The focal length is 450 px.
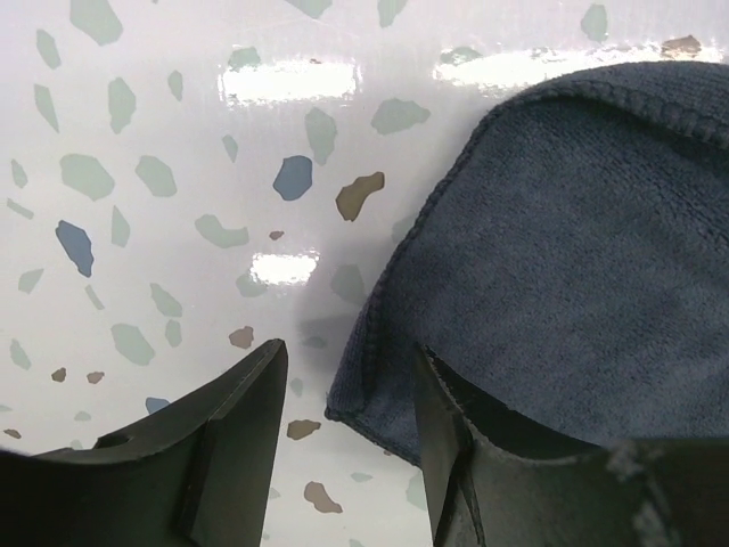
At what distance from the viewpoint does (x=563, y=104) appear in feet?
0.397

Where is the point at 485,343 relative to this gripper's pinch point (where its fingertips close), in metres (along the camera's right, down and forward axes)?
(0.048, -0.001, 0.007)

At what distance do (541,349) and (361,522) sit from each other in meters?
0.109

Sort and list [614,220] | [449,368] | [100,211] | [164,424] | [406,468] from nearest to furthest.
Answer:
[164,424] < [449,368] < [614,220] < [100,211] < [406,468]

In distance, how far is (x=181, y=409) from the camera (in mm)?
88

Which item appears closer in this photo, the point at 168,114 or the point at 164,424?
the point at 164,424

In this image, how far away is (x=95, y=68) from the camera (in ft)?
0.467

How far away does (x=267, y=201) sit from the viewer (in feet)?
0.491

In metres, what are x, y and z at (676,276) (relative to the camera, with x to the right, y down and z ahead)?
(0.096, 0.000, 0.139)

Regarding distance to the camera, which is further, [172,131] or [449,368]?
[172,131]

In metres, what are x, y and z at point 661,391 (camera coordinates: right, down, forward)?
(0.100, 0.039, 0.152)

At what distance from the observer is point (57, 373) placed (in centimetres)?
18.5

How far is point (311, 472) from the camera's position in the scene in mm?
185

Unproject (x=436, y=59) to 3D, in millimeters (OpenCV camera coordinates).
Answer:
(19, -64, 129)

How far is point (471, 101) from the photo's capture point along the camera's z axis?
0.432 ft

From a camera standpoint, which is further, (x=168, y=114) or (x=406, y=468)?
(x=406, y=468)

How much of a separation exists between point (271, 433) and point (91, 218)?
10.4 cm

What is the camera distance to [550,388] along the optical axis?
0.157 m

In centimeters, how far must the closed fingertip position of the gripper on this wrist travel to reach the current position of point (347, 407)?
2.9

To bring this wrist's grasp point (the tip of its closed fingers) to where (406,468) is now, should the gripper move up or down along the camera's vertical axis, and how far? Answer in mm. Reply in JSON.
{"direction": "down", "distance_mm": 53}

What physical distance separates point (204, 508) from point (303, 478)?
123mm

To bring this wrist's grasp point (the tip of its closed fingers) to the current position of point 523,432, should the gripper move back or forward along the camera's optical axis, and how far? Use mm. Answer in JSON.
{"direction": "back", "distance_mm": 74}

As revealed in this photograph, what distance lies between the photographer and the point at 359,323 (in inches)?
6.12

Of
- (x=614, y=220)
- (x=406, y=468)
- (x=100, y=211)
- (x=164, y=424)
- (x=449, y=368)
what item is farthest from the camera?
(x=406, y=468)

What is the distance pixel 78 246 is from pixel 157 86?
6.8 centimetres

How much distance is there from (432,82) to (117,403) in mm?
176

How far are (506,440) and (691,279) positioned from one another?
0.109 m
